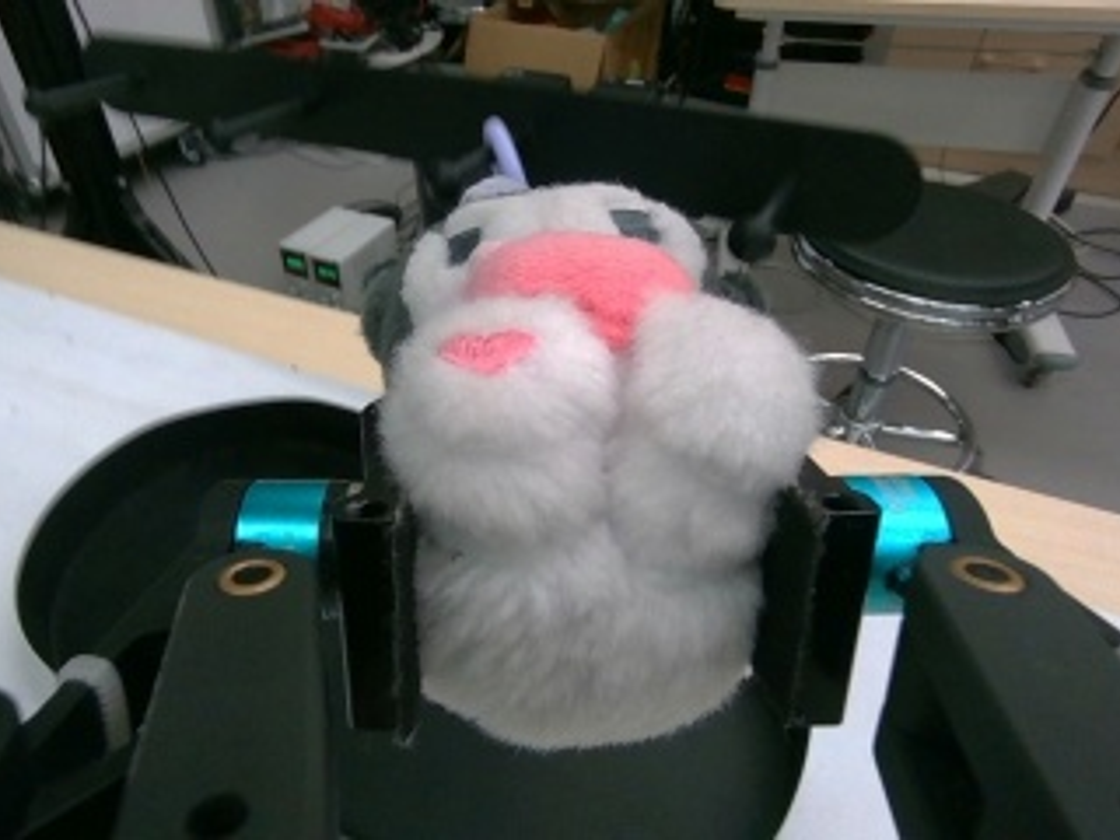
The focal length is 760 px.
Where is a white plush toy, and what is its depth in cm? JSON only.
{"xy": [600, 404], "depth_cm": 7.5}
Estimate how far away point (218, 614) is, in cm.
6.4
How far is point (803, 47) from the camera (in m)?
1.572
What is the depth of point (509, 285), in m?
0.085
